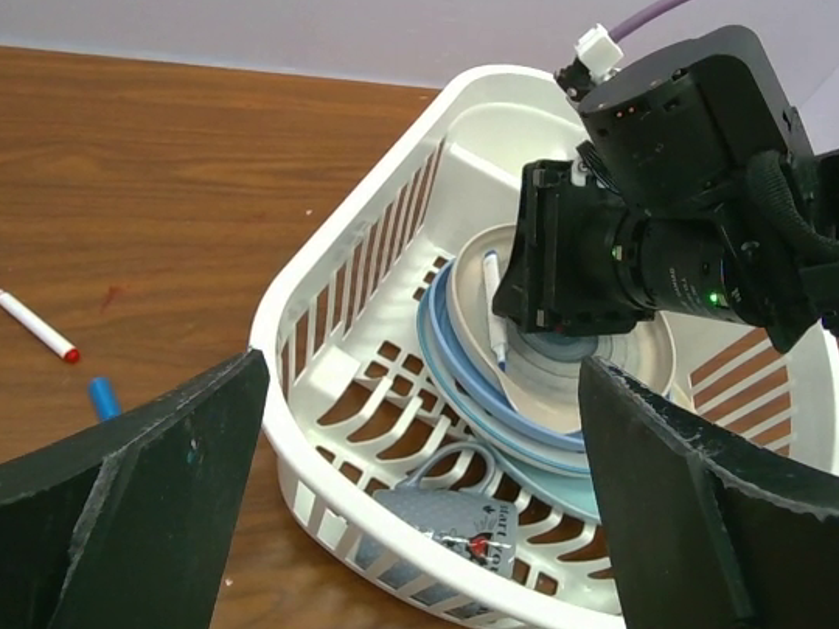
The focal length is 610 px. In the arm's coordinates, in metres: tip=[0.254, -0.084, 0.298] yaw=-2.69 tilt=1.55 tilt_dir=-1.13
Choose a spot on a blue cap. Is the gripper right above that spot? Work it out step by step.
Blue cap: at (100, 389)
Going straight down, the gripper lands at: (302, 613)
Error right in the image: about -0.151 m
Error up in the image: about 0.122 m
Image right, in the arm's axes = (cos(yaw), sin(yaw)) = (cos(-2.69), sin(-2.69)) = (-0.900, -0.436)
Image up, in the arm's axes = (-sin(yaw), cos(yaw)) = (0.436, -0.900)
Move = error right * image right + error up * image up = -0.151 * (-0.900, -0.436) + 0.122 * (0.436, -0.900) = (0.189, -0.044) m
Goal = tip + move = (0.254, -0.084) + (0.189, -0.044) = (0.443, -0.128) m
Length of the move = sqrt(0.189^2 + (-0.044)^2) = 0.194 m
Lined up (within 0.02 m)? 0.194 >= 0.02, so no
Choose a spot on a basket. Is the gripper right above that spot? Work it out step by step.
Basket: at (342, 381)
Going straight down, the gripper lands at: (302, 613)
Error right in the image: about 0.002 m
Error up in the image: about 0.129 m
Image right, in the arm's axes = (cos(yaw), sin(yaw)) = (cos(-2.69), sin(-2.69)) = (-0.900, -0.436)
Image up, in the arm's axes = (-sin(yaw), cos(yaw)) = (0.436, -0.900)
Move = error right * image right + error up * image up = 0.002 * (-0.900, -0.436) + 0.129 * (0.436, -0.900) = (0.054, -0.117) m
Goal = tip + move = (0.254, -0.084) + (0.054, -0.117) = (0.308, -0.201) m
Length of the move = sqrt(0.054^2 + (-0.117)^2) = 0.129 m
Lined up (within 0.02 m)? 0.129 >= 0.02, so no
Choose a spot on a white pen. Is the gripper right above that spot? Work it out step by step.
White pen: at (52, 339)
Going straight down, the gripper lands at: (302, 613)
Error right in the image: about -0.191 m
Error up in the image: about 0.153 m
Image right, in the arm's axes = (cos(yaw), sin(yaw)) = (cos(-2.69), sin(-2.69)) = (-0.900, -0.436)
Image up, in the arm's axes = (-sin(yaw), cos(yaw)) = (0.436, -0.900)
Move = error right * image right + error up * image up = -0.191 * (-0.900, -0.436) + 0.153 * (0.436, -0.900) = (0.239, -0.054) m
Goal = tip + move = (0.254, -0.084) + (0.239, -0.054) = (0.493, -0.138) m
Length of the move = sqrt(0.239^2 + (-0.054)^2) = 0.245 m
Lined up (within 0.02 m)? 0.245 >= 0.02, so no
